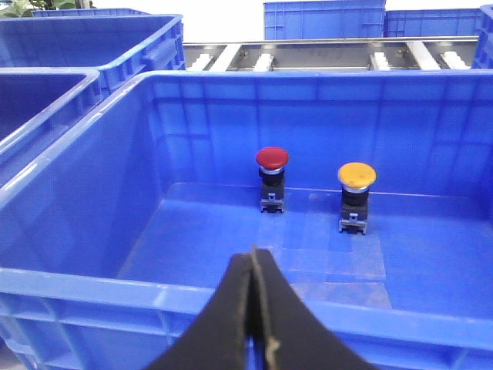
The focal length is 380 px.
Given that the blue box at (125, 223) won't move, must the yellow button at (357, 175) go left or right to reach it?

left

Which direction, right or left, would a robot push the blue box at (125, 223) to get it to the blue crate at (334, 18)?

right

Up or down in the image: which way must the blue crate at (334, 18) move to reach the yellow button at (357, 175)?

down

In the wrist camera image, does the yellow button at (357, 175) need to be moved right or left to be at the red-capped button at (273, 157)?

left

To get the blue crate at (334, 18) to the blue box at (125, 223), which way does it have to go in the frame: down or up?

down

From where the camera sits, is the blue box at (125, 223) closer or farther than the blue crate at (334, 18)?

closer

